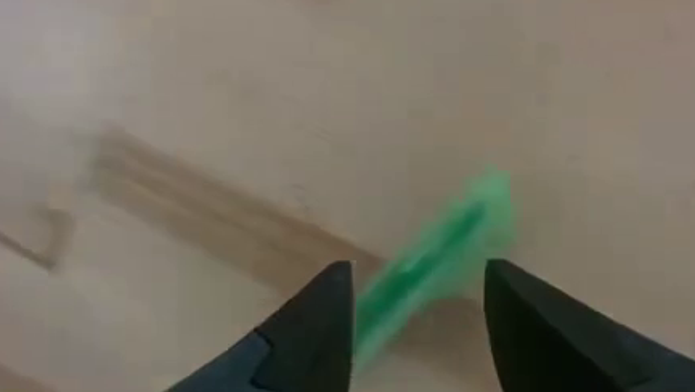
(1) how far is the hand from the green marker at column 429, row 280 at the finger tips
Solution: 0.5 cm
